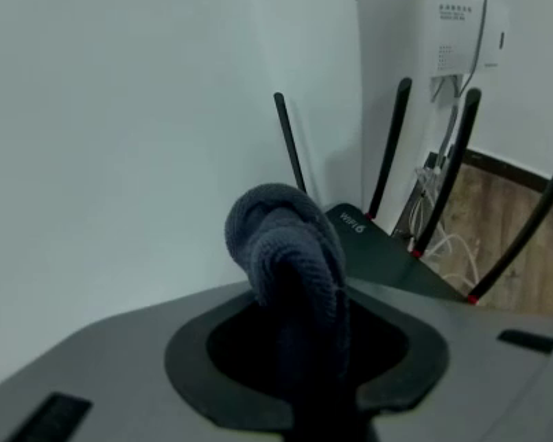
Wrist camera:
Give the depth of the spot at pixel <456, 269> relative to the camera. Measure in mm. ~539 mm
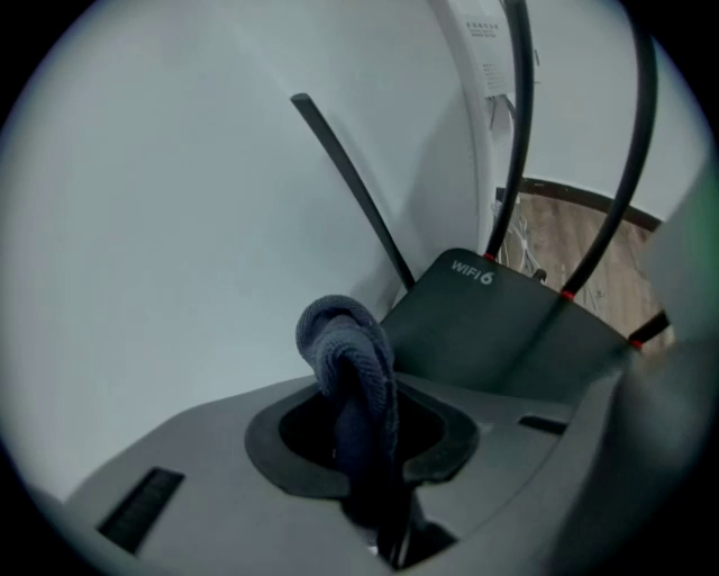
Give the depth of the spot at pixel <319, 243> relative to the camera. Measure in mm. ~139 mm
